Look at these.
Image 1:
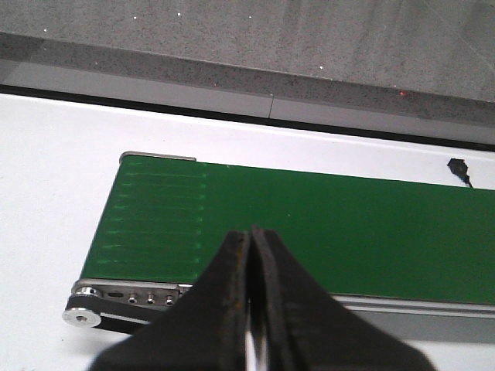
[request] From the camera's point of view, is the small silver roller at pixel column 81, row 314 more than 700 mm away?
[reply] No.
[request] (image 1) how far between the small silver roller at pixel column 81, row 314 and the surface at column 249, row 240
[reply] About 237 mm.
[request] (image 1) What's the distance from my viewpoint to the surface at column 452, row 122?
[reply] About 607 mm.
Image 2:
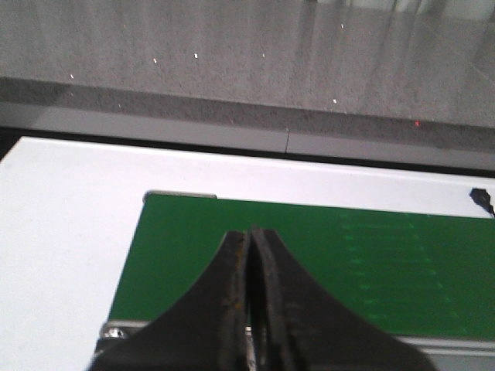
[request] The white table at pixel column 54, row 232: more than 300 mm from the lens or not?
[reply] Yes.
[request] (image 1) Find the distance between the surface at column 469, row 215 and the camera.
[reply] About 422 mm.
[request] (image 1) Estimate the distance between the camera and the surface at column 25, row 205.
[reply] About 428 mm.
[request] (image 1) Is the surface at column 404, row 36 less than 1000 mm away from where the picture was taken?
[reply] Yes.
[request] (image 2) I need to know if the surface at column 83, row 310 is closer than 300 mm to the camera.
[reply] No.
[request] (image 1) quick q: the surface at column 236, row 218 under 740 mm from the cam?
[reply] Yes.
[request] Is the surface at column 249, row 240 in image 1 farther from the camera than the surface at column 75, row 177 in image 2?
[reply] No.
